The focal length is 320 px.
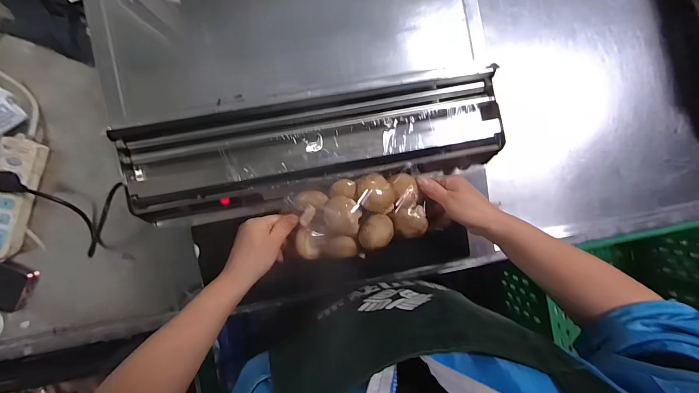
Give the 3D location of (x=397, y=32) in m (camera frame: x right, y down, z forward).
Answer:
(0.062, -0.214, 0.420)

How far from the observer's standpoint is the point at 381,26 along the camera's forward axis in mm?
421

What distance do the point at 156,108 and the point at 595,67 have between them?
744mm

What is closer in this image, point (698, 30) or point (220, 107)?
point (220, 107)

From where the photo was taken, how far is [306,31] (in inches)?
16.32

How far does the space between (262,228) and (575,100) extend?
0.612 metres

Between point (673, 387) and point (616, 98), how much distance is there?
1.934 feet

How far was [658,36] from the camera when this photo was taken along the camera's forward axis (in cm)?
63.6

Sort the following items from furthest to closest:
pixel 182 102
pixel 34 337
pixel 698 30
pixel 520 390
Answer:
pixel 698 30, pixel 34 337, pixel 182 102, pixel 520 390

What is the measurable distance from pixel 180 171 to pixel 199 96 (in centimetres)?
10.0

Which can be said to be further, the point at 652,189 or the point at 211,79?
the point at 652,189

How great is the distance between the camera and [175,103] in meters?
0.396

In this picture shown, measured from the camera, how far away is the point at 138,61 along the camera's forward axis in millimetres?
392

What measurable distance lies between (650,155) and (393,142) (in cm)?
56.6

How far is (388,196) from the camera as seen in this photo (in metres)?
0.401

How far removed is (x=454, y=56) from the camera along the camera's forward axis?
1.349 feet

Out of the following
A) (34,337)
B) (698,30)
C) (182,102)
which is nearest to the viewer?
(182,102)

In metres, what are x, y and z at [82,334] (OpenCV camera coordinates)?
(-0.433, 0.225, 0.524)

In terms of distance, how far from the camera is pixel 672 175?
0.629m

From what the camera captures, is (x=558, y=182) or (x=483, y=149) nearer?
(x=483, y=149)

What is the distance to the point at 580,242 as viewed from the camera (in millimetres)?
569

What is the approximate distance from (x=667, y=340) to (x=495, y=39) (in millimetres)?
523

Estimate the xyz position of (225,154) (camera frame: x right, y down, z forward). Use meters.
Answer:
(-0.152, -0.052, 0.396)
